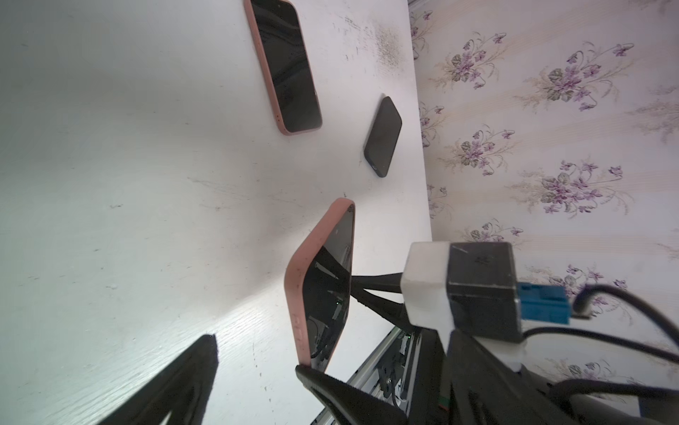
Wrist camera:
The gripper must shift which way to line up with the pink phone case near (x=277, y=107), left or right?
Left.

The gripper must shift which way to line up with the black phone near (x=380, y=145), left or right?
Right.

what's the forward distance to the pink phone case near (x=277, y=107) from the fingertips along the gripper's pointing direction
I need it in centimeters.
25.0 cm.

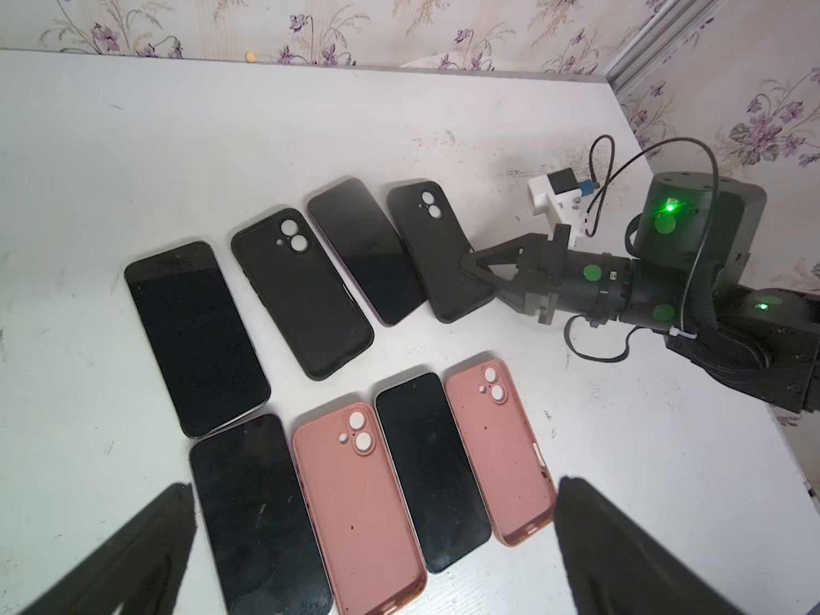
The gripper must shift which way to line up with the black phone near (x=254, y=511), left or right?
Left.

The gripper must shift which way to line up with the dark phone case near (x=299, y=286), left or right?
Left.

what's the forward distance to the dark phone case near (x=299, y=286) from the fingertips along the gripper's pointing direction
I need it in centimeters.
25.5 cm.

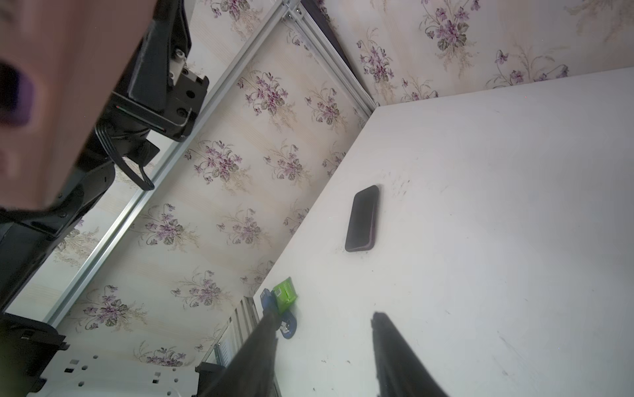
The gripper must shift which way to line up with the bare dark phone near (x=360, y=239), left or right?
Right.

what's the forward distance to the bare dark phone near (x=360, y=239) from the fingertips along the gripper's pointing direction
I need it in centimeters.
32.5 cm.

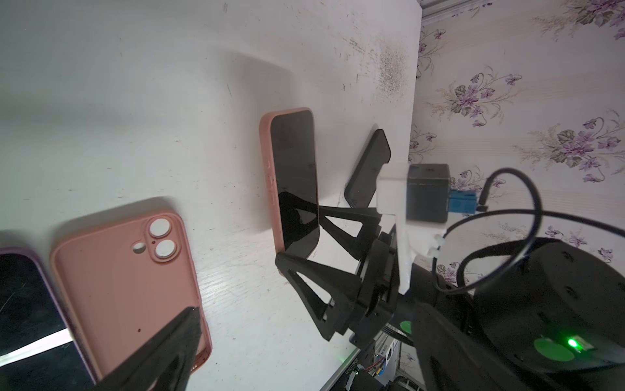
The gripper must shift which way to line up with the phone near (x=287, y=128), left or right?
Left.

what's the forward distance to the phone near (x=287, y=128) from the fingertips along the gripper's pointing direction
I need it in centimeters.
14.0 cm.

